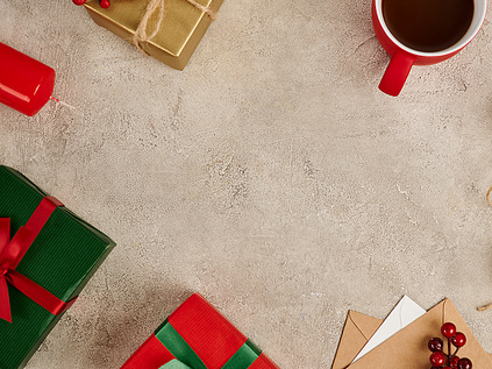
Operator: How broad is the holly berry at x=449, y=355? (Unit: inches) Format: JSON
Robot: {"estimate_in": 1.5}
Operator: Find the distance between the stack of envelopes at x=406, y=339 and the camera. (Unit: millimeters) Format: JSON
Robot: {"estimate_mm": 583}
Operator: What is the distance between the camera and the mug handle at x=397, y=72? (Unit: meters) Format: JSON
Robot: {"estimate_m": 0.517}
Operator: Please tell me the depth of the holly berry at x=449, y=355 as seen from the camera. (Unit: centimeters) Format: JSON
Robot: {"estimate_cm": 57.0}
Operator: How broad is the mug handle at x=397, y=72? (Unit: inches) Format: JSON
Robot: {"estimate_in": 0.7}
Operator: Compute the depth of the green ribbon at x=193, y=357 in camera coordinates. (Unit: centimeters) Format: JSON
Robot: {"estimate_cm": 52.9}
